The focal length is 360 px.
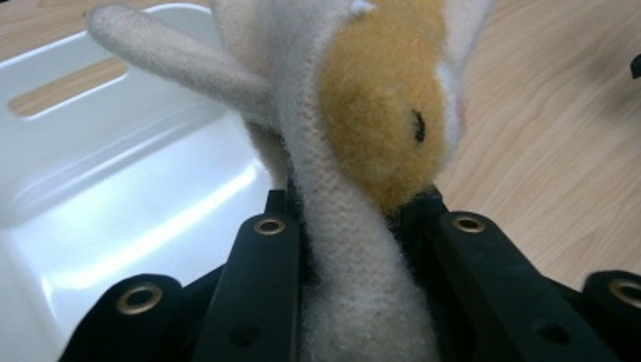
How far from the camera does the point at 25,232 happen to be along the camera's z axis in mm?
250

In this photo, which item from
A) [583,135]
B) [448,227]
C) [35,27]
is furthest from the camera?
[583,135]

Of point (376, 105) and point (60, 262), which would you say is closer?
point (376, 105)

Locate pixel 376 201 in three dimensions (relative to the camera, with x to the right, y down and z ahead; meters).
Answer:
(0.013, 0.005, 0.083)

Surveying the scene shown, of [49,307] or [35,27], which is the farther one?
[35,27]

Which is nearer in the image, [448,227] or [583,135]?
[448,227]

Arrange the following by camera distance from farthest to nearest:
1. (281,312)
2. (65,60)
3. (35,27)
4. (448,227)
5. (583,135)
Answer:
(583,135) > (35,27) > (65,60) > (448,227) > (281,312)

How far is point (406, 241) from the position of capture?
8.7 cm

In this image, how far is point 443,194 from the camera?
1.009ft

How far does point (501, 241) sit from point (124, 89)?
0.266 m

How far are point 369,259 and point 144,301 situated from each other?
4.5 cm

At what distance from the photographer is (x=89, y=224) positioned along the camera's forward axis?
258 mm

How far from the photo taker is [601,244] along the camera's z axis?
1.015ft

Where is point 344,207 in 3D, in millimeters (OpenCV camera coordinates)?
(5, 6, 81)

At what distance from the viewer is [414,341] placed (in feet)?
0.245

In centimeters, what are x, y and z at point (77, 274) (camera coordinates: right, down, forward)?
(-16.4, 6.3, 24.4)

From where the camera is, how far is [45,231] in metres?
0.252

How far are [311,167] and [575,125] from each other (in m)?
0.382

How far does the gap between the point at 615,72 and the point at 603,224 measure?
0.197 metres

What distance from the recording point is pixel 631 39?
0.427 meters

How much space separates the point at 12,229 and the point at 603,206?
0.475 metres

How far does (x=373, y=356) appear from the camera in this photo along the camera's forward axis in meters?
0.074

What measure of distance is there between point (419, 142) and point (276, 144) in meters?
0.053
